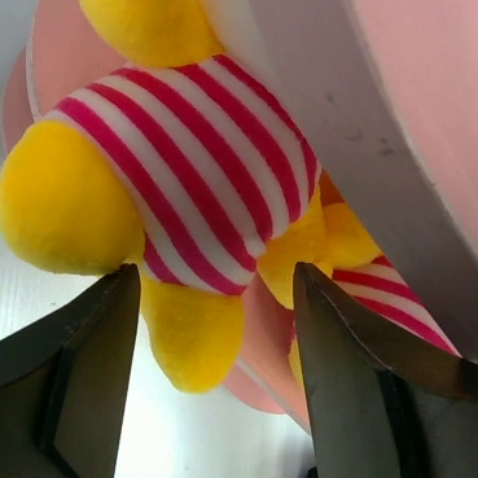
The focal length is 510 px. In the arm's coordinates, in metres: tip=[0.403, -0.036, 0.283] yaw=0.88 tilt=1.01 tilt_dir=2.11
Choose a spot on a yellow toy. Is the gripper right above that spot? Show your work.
Yellow toy: pixel (183, 175)
Spot straight below the gripper: (214, 277)
Offset right in the picture ≈ -0.016 m
Offset up in the picture ≈ 0.027 m
Picture right, in the arm's axes = (cos(yaw), sin(yaw)) = (cos(0.88), sin(0.88)) = (0.637, 0.771)
Picture up, in the arm's axes = (-sin(yaw), cos(yaw)) = (-0.771, 0.637)
Move = offset right × picture right + offset up × picture up = -0.016 × (0.637, 0.771) + 0.027 × (-0.771, 0.637) = (-0.031, 0.005) m
Target = tip + move = (0.403, -0.036) + (-0.031, 0.005) = (0.372, -0.031) m
Length of the move = √((-0.031)² + 0.005²) = 0.031 m
Lined up (within 0.02 m)? 0.031 ≥ 0.02, so no
